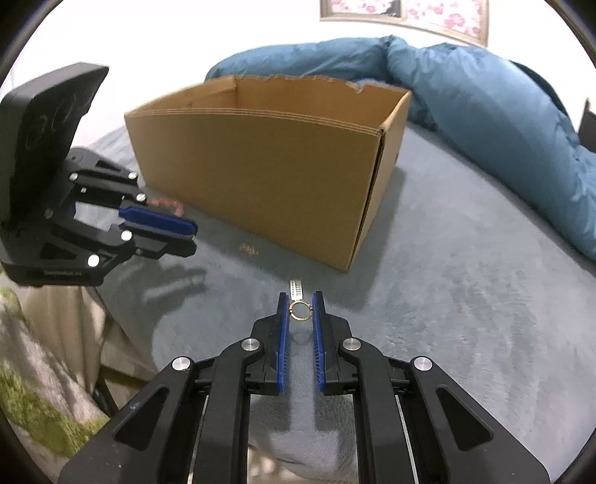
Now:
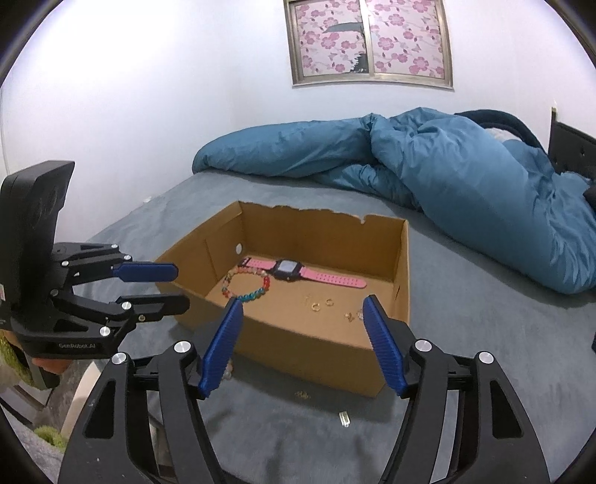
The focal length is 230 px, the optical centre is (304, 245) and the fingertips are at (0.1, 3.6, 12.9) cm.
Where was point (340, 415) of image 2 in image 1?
[291, 283]
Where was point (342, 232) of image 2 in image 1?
[336, 103]
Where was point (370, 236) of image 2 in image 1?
[365, 109]
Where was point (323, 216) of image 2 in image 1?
[317, 85]
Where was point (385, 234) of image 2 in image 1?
[384, 107]
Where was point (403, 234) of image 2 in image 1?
[401, 101]
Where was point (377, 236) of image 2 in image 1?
[375, 109]
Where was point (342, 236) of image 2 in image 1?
[336, 107]
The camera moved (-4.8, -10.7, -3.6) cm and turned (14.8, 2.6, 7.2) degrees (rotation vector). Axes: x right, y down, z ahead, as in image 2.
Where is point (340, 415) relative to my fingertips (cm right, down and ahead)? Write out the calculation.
In image 1: (291, 283)
Lens distortion: too large to triangulate
Depth by eye ≈ 18.8 cm
Right of the camera ≈ 3.8 cm
Down from the camera ≈ 17.7 cm
Offset = (right, down, depth) − fingertips = (3.8, 17.7, 18.8) − (0.1, 3.6, 12.9) = (3.7, 14.1, 5.9) cm
Is that point where the fingertips would close? no
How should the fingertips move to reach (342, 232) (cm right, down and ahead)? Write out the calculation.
In image 1: (336, 103)
Lens distortion: too large to triangulate
Depth by eye ≈ 35.3 cm
Right of the camera = (x − centre x) × depth ÷ focal length = (342 − 304) × 35.3 ÷ 230 = 5.8 cm
Down from the camera = (y − centre y) × depth ÷ focal length = (232 − 245) × 35.3 ÷ 230 = -2.0 cm
Offset = (right, down, depth) − fingertips = (5.8, -2.0, 35.3) − (0.1, 3.6, 12.9) = (5.7, -5.6, 22.4) cm
Is that point where the fingertips would close? no
